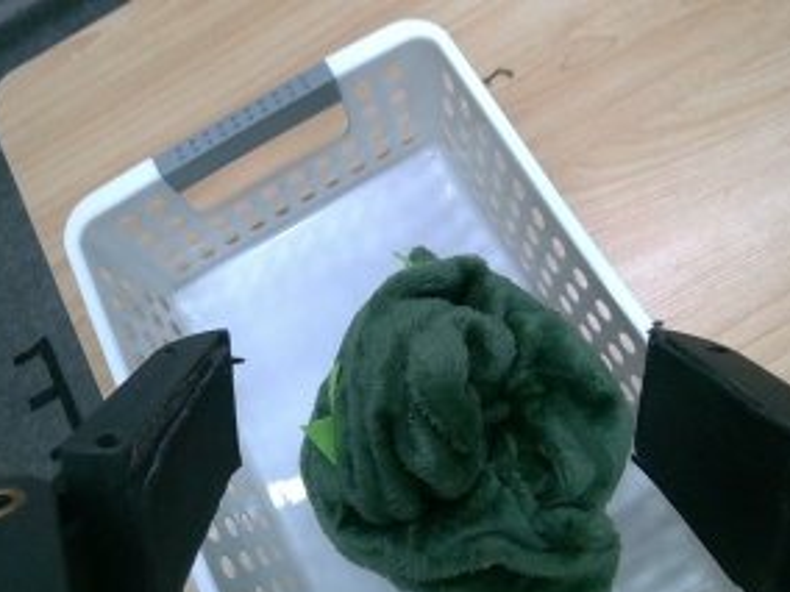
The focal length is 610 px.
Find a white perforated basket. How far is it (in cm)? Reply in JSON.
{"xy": [262, 268], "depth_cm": 30.1}
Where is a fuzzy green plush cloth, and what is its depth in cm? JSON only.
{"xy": [471, 426], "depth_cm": 17.2}
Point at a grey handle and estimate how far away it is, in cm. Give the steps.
Location: (304, 95)
Opposite edges: (166, 175), (334, 79)
Size in the image = sqrt((334 - 166)^2 + (175 - 79)^2) = 193 px
True size ≈ 7.7 cm
Distance from the camera = focal length * true size / size in the image = 610 * 7.7 / 193 = 24.3 cm
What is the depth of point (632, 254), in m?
0.28
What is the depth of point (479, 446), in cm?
18.9
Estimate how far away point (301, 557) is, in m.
0.27
